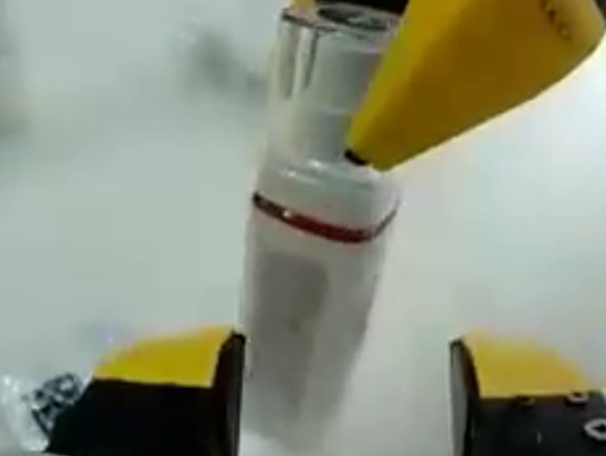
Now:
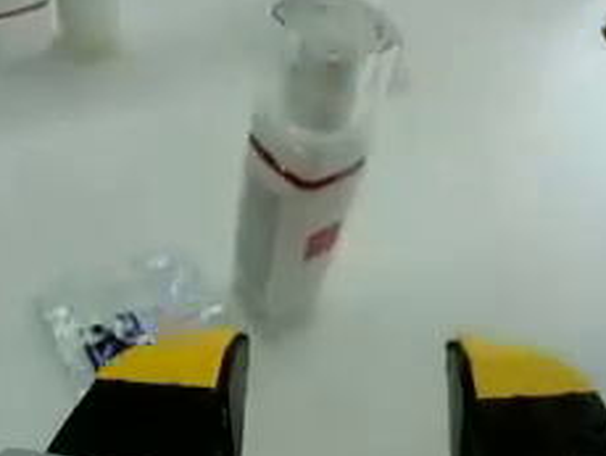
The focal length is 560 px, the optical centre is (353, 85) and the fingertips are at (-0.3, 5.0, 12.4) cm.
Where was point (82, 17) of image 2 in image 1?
out of view
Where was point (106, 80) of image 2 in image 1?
[21, 154]
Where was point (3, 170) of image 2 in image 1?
out of view
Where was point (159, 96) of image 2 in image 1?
[75, 162]
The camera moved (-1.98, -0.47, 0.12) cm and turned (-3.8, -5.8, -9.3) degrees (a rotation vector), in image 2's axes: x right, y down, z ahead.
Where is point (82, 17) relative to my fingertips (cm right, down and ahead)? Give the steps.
Same point in image 1: out of view, so can't triangulate
Depth by eye ~ 27.7 cm
Right of the camera ~ -14.7 cm
Down from the camera ~ -3.7 cm
Offset = (right, down, depth) - fingertips = (-14.7, -3.7, 27.7) - (-0.3, 5.0, 12.4) = (-14.4, -8.7, 15.3) cm
Between the fingers? no
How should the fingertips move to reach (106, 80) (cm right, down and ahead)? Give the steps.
Same point in image 1: (21, 154)
Lens distortion: too large to triangulate
Depth by eye ~ 28.0 cm
Right of the camera ~ -13.2 cm
Down from the camera ~ -0.3 cm
Offset = (right, down, depth) - fingertips = (-13.2, -0.3, 28.0) - (-0.3, 5.0, 12.4) = (-12.9, -5.3, 15.6) cm
Between the fingers? no
